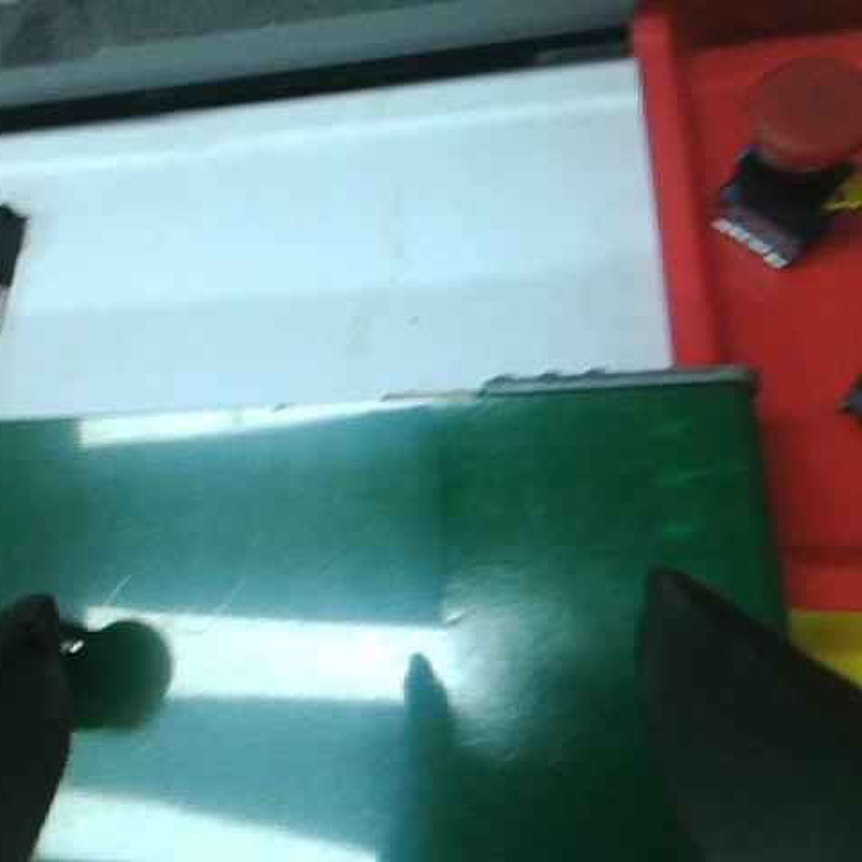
Say the red plastic tray at x=810, y=322 is blown leftward. Does it drift toward the edge or the middle of the image?
The middle
Where would you grab the red plastic tray at x=810, y=322, its left or right side, to pull it in toward the middle of the image?
Left
